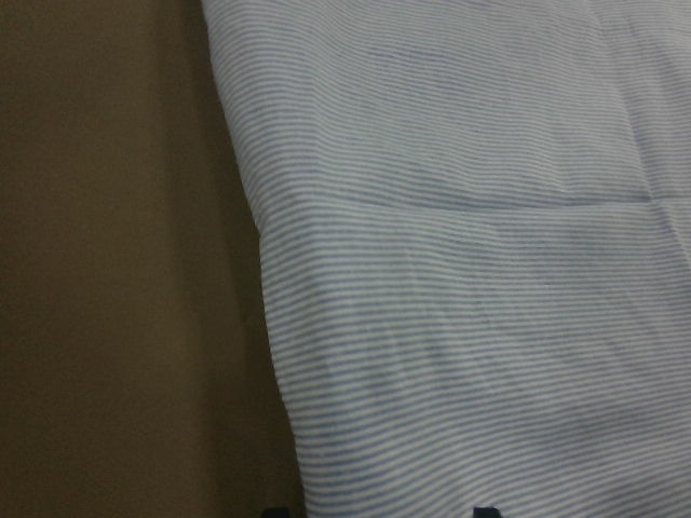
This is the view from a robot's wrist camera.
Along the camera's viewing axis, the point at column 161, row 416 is 15.4 cm out.
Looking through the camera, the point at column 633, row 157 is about 26.4 cm away.
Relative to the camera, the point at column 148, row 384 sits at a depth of 15.6 cm.
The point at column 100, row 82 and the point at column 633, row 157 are 25.4 cm apart.
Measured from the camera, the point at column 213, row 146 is 18.8 cm away.
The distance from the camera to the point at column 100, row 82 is 18.0 cm.
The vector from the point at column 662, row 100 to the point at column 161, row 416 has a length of 31.5 cm.
